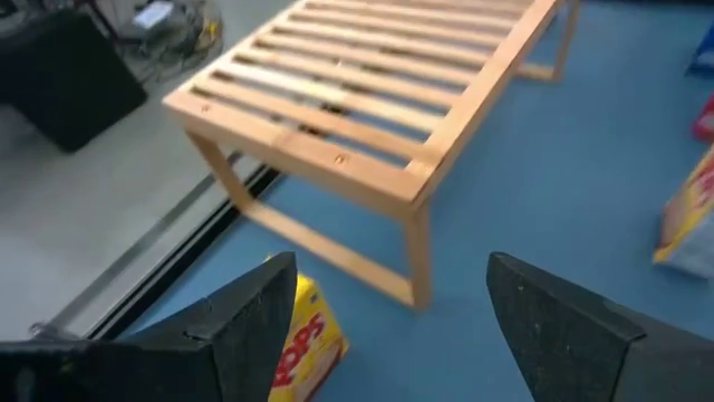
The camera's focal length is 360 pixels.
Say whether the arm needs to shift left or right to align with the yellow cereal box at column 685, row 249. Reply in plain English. To center on the yellow cereal box at column 685, row 249, the arm must translate right.
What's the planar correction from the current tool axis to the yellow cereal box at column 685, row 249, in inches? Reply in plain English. The alignment correction needed for the yellow cereal box at column 685, row 249 in the end effector's frame is 9.8 inches to the right and 3.0 inches down.
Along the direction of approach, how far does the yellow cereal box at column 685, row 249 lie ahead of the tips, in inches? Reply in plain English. Measured along the approach axis, the fingertips are short of the yellow cereal box at column 685, row 249 by 6.3 inches.
